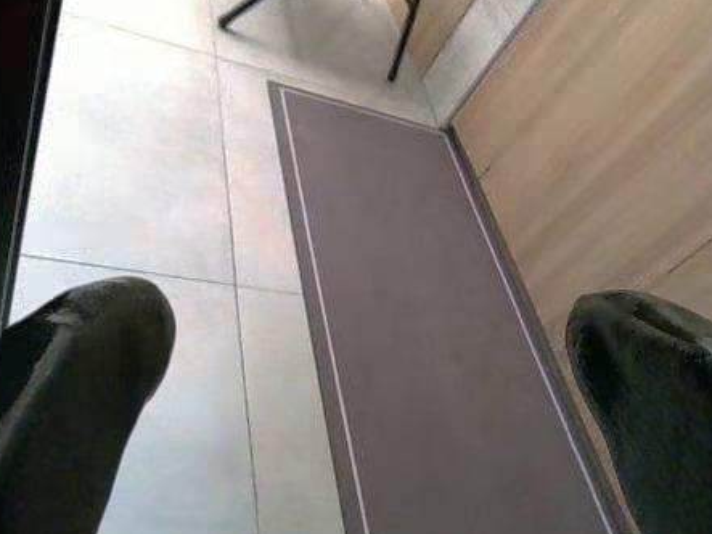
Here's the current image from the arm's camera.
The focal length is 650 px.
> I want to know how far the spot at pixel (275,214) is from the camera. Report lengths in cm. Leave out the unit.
109.5
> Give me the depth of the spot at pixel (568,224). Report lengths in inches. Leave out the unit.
50.4
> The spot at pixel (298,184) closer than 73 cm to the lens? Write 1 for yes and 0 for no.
0
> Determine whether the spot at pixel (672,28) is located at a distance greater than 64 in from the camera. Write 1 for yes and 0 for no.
0
